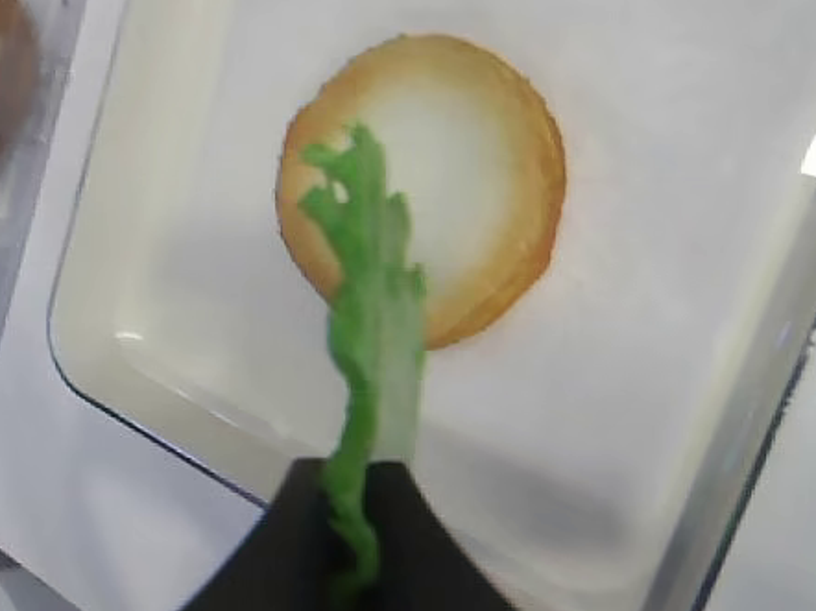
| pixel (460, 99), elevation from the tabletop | 2.0cm. |
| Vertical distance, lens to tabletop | 26.9cm. |
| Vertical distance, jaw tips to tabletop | 16.3cm. |
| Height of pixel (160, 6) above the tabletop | 1.6cm. |
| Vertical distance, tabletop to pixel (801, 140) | 0.0cm. |
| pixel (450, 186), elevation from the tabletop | 2.0cm. |
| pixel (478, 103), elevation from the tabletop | 2.0cm. |
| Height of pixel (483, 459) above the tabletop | 0.0cm. |
